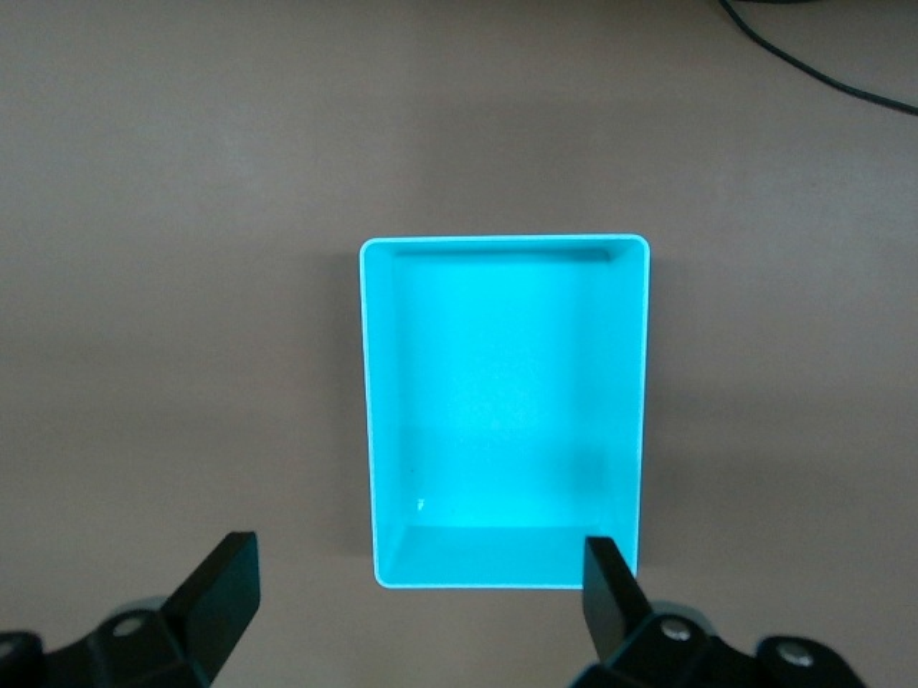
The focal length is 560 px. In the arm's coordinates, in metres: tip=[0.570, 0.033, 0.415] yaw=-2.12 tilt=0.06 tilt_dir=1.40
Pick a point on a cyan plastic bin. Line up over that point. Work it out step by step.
Cyan plastic bin: at (505, 343)
Spot straight below the gripper: (470, 348)
Offset right in the picture ≈ 0.035 m
Offset up in the picture ≈ 0.005 m
Picture right, in the arm's axes = (cos(yaw), sin(yaw)) = (cos(-2.12), sin(-2.12)) = (-0.522, -0.853)
Picture up, in the arm's axes = (-sin(yaw), cos(yaw)) = (0.853, -0.522)
Move = offset right × picture right + offset up × picture up = 0.035 × (-0.522, -0.853) + 0.005 × (0.853, -0.522) = (-0.014, -0.032) m
Goal = tip + move = (0.570, 0.033) + (-0.014, -0.032) = (0.556, 0.001) m
Length of the move = √((-0.014)² + (-0.032)²) = 0.035 m
Already lined up (within 0.02 m)? 0.035 ≥ 0.02, so no
